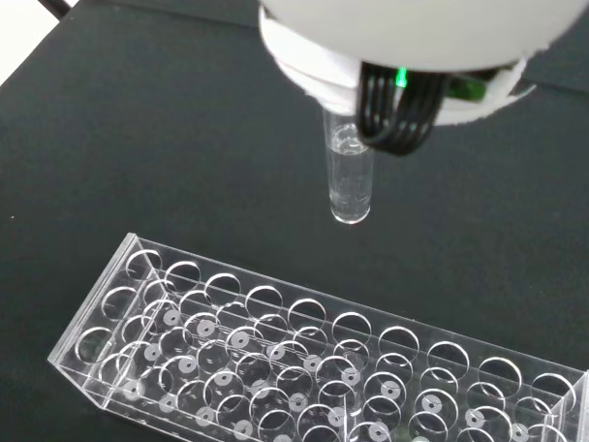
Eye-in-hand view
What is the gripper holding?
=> A clear test tube
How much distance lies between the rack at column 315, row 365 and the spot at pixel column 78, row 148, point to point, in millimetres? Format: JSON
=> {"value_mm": 261}
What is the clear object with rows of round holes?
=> Rack
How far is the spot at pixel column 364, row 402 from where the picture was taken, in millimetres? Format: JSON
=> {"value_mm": 341}
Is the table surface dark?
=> Yes, the table surface is dark.
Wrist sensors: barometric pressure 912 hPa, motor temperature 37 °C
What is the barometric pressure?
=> 912 hPa
